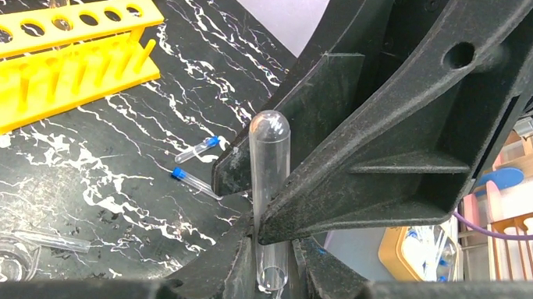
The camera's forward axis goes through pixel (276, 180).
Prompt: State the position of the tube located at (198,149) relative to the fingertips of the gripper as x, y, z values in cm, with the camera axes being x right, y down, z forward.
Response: (-12.0, -6.7, 38.3)

